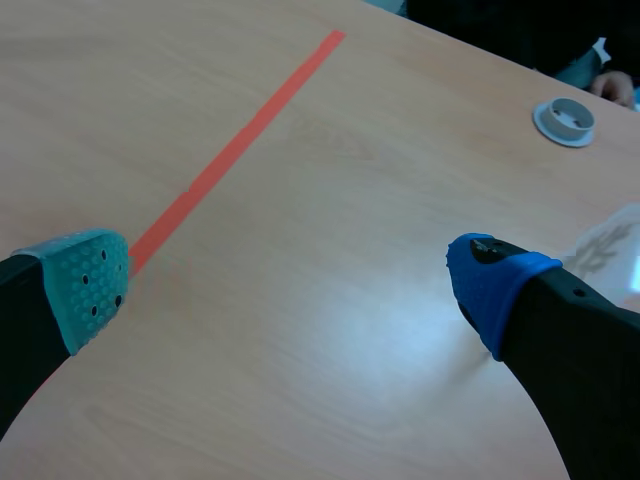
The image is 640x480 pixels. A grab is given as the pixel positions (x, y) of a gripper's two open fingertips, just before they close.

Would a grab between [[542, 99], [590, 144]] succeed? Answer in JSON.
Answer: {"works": true}

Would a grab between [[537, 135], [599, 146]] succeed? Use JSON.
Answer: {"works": false, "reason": "slips"}

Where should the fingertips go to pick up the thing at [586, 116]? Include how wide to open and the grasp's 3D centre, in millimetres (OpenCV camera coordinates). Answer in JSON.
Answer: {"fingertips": [[531, 102], [592, 141]], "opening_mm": 90, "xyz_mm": [307, -153, 506]}

